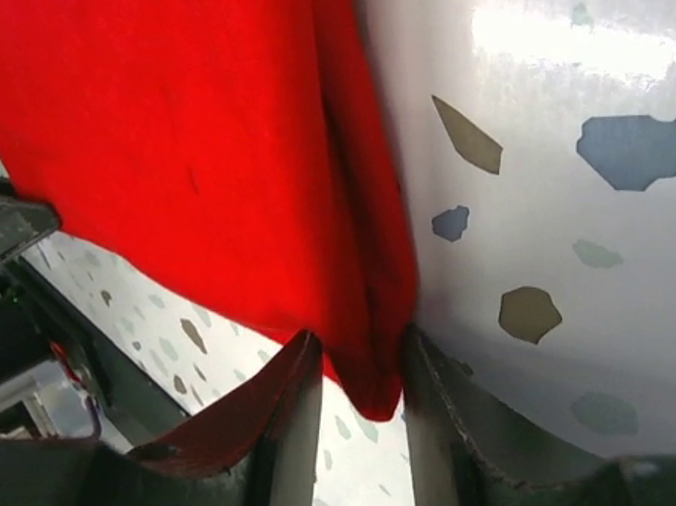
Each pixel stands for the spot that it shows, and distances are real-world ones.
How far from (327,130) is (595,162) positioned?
5.7cm

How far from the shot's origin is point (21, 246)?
28.3 centimetres

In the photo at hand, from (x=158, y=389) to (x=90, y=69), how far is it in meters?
0.219

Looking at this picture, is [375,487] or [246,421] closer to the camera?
[246,421]

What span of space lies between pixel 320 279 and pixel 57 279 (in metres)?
0.353

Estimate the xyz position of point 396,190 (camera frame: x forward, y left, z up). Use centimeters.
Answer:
(12.9, -1.3, 1.3)

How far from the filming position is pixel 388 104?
0.395ft

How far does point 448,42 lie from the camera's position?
104mm

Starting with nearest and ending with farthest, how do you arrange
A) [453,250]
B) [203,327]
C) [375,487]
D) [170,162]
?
[453,250]
[170,162]
[375,487]
[203,327]

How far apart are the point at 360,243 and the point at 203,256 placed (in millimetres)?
78

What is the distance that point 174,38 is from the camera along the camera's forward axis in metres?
0.148

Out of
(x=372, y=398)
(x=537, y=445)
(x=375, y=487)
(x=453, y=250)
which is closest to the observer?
(x=537, y=445)

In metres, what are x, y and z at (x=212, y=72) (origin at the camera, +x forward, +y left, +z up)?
(0.142, 0.030, 0.043)

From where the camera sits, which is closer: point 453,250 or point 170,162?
point 453,250

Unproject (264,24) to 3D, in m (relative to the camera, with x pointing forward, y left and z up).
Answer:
(0.112, 0.014, 0.043)

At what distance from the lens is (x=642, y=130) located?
86 mm

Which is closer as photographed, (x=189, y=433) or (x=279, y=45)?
(x=189, y=433)

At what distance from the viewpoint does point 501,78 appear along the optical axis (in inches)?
3.91

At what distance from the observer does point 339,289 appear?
0.140 m

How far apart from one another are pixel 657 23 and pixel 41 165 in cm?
25.8

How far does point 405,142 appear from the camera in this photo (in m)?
0.122

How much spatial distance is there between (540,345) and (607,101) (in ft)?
0.172

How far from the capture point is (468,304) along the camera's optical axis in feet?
0.425
